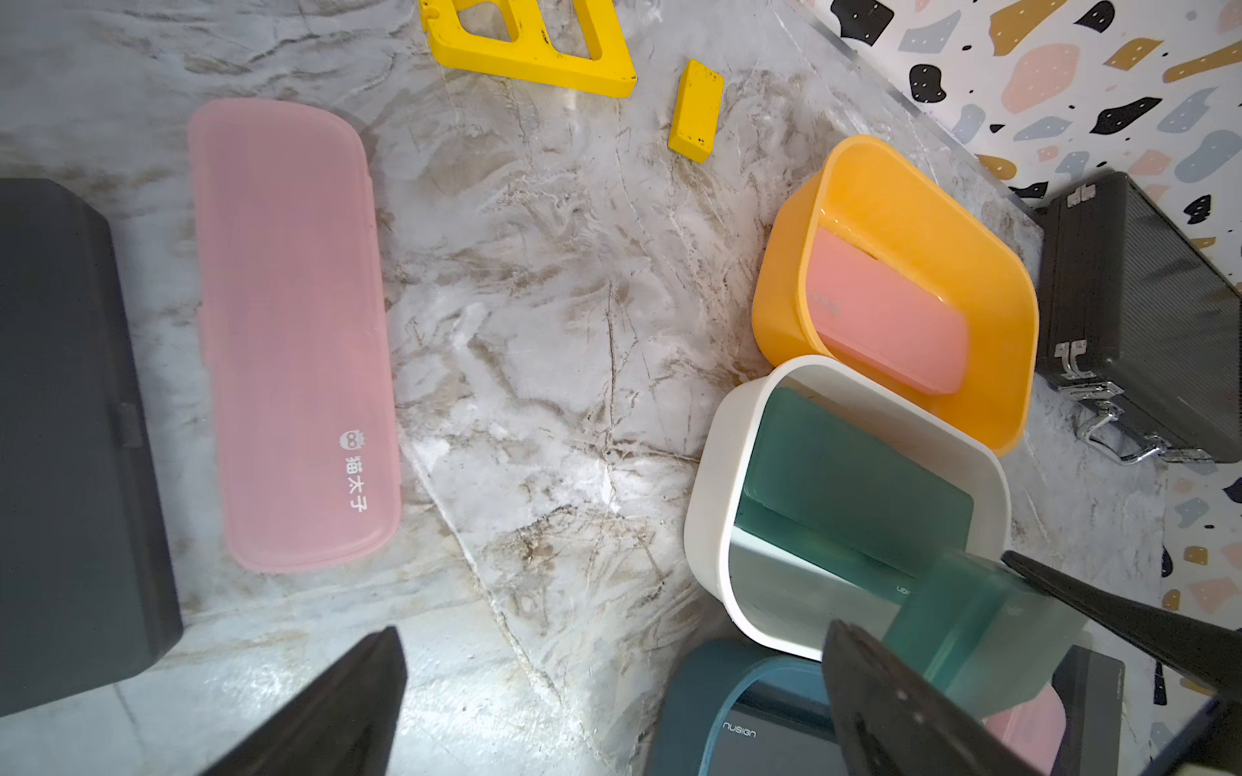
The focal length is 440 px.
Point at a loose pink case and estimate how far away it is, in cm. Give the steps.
Position in the image: (289, 336)
Edges: (272, 100), (316, 567)
Apparent size = √((316 − 272)² + (567 − 100)²) = 469 px
Actual size ≈ 21.7 cm
Depth = focal length × actual size / apparent size = 440 × 21.7 / 469 = 20.4 cm
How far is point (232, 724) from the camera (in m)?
0.208
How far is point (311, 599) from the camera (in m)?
0.223
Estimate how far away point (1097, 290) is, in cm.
43.0
